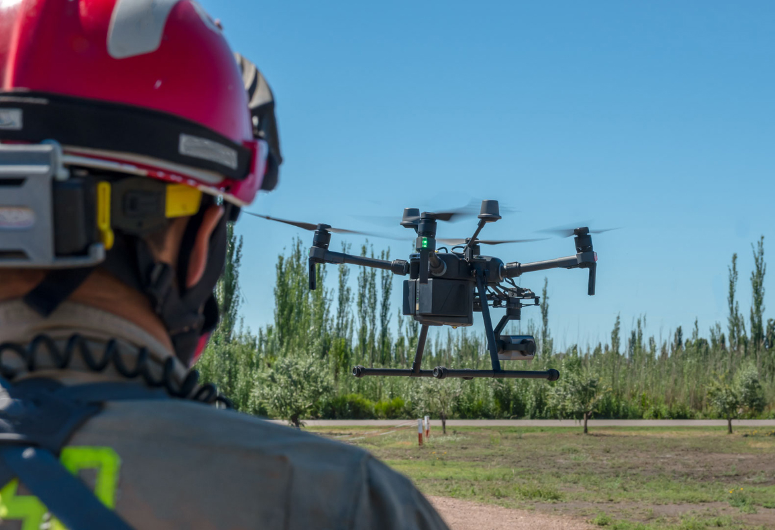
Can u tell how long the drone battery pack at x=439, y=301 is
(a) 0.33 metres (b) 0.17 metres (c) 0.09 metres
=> b
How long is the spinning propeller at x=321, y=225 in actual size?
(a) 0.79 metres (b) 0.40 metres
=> b
